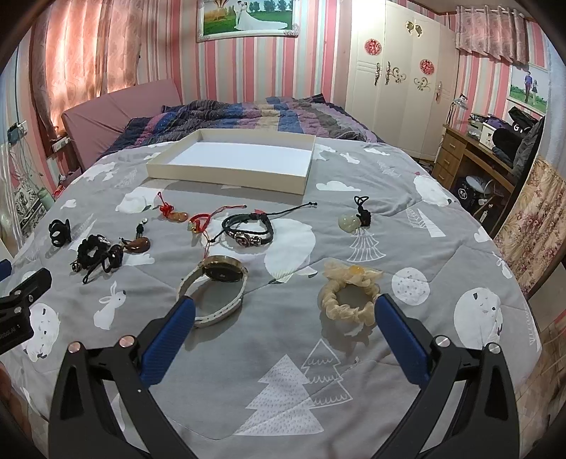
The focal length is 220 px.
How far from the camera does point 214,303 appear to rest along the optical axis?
0.203 metres

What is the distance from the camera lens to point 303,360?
6.50 inches

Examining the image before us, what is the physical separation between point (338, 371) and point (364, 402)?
0.039 meters

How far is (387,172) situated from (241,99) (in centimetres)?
285.3

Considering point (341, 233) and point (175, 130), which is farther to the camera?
point (175, 130)

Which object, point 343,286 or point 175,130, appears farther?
point 175,130

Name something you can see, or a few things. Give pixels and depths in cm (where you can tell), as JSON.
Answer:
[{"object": "striped quilt", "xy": [265, 112], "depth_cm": 166.3}, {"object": "empty white tray", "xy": [233, 160], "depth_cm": 44.7}, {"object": "white wardrobe", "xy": [396, 78], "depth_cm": 183.8}, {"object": "wooden desk", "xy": [474, 155]}, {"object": "cream scrunchie", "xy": [349, 295], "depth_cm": 21.4}, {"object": "red knot charm", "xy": [173, 214], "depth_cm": 29.8}]

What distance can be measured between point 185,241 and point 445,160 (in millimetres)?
2601

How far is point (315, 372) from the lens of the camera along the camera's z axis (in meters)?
0.157

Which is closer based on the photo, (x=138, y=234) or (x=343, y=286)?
(x=343, y=286)

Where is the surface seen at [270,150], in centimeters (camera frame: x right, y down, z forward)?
(-3.2, -19.2, 49.2)

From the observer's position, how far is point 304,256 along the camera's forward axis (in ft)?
0.842

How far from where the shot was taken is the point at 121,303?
18.6 centimetres

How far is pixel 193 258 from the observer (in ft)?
0.795

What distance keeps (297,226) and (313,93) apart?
9.766 feet

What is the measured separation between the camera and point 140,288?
20.5cm

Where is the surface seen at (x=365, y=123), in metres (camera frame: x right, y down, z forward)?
(0.990, -1.311, 2.264)

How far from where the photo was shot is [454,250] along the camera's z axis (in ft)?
0.884
